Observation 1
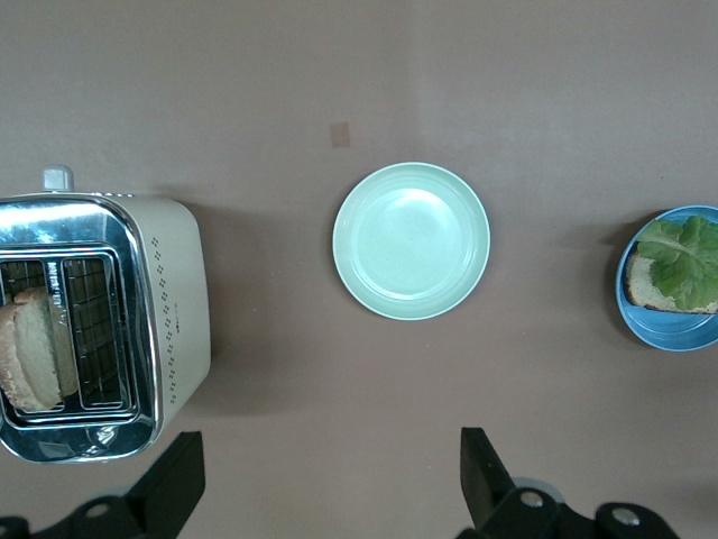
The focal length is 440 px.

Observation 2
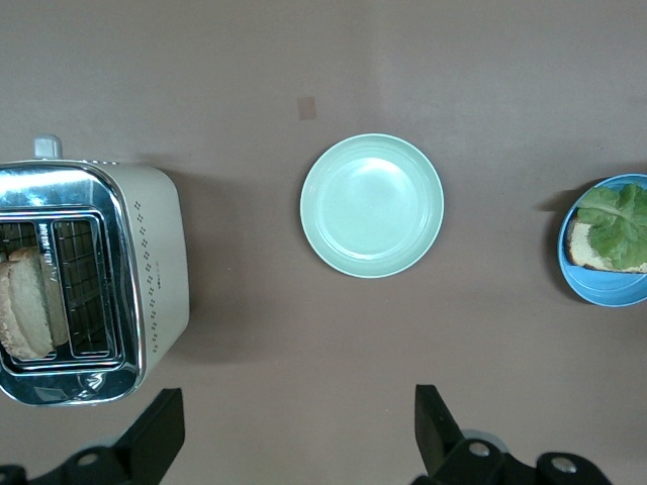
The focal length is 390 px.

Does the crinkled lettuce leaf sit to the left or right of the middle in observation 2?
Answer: right
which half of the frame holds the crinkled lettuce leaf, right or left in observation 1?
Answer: right
